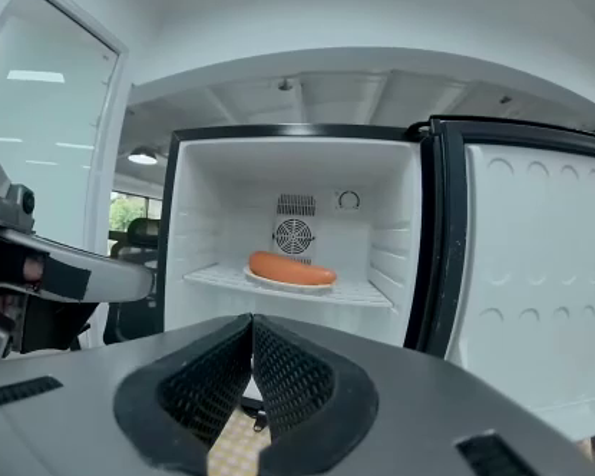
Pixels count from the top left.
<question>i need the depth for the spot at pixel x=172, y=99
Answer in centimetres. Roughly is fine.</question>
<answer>about 230 centimetres</answer>
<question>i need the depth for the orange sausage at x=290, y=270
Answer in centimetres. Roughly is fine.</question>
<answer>about 37 centimetres</answer>
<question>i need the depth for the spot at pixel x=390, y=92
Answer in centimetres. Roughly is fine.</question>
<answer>about 261 centimetres</answer>
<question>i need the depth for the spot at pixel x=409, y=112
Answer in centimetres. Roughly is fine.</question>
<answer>about 296 centimetres</answer>
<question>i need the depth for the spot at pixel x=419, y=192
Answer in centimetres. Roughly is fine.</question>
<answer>about 29 centimetres</answer>
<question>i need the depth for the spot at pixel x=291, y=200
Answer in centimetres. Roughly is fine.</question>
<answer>about 51 centimetres</answer>
